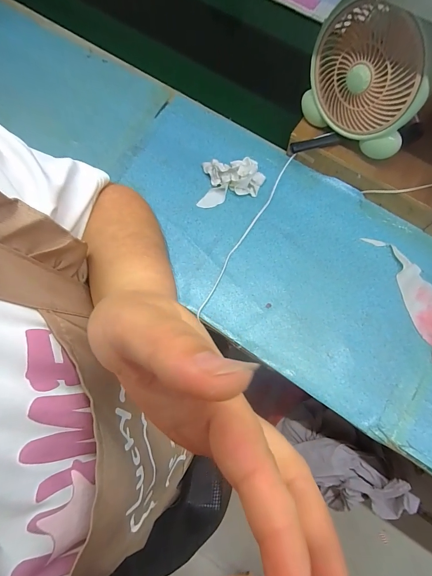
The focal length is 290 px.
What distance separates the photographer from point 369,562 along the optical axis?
1011mm

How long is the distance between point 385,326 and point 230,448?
581mm

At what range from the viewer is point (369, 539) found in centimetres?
105.1

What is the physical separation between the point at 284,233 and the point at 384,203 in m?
0.226

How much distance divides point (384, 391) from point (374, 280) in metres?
0.223

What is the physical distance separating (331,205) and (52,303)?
0.612m

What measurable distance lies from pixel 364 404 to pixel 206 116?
749mm

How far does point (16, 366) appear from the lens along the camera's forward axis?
0.522 ft

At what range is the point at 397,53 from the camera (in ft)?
1.475

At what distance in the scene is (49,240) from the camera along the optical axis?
0.184 metres

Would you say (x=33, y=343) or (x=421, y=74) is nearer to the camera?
(x=33, y=343)

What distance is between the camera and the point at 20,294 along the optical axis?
17.3cm

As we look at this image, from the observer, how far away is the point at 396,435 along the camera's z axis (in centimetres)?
50.2

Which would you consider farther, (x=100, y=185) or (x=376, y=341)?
(x=376, y=341)

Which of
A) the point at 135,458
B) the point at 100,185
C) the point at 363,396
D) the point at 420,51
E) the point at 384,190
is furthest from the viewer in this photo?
the point at 384,190

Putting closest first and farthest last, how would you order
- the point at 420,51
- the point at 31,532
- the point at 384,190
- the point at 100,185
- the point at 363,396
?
1. the point at 31,532
2. the point at 100,185
3. the point at 420,51
4. the point at 363,396
5. the point at 384,190

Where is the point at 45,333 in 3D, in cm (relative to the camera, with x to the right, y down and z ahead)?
(-10.0, 2.8, 17.9)

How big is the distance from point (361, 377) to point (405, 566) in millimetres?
1071

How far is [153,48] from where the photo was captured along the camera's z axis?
35.31 inches

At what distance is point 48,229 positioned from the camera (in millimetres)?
181

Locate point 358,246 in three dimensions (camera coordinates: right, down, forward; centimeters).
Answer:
(30.9, -8.5, 62.0)

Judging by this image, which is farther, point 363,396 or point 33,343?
point 363,396

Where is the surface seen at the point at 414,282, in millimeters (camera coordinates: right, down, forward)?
(411, -8, 580)
